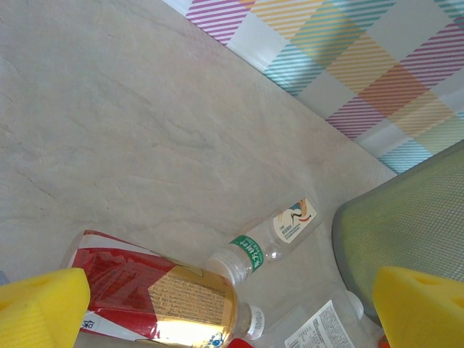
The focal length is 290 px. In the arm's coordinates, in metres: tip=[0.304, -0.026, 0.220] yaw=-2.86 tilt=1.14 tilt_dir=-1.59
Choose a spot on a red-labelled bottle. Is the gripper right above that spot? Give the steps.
Red-labelled bottle: at (152, 297)
Going straight down, the gripper lands at: (116, 326)
Offset right in the image ≈ 0.021 m
Offset up in the image ≈ 0.020 m
Image right, in the arm's axes = (cos(yaw), sin(yaw)) = (cos(-2.86), sin(-2.86)) = (-0.961, -0.278)
Image up, in the arm's axes = (-sin(yaw), cos(yaw)) = (0.278, -0.961)
Move = offset right × image right + offset up × image up = 0.021 × (-0.961, -0.278) + 0.020 × (0.278, -0.961) = (-0.015, -0.025) m
Goal = tip + move = (0.304, -0.026) + (-0.015, -0.025) = (0.289, -0.051) m
Distance to move = √((-0.015)² + (-0.025)²) = 0.029 m
Lined up (within 0.02 m)? 0.029 ≥ 0.02, so no
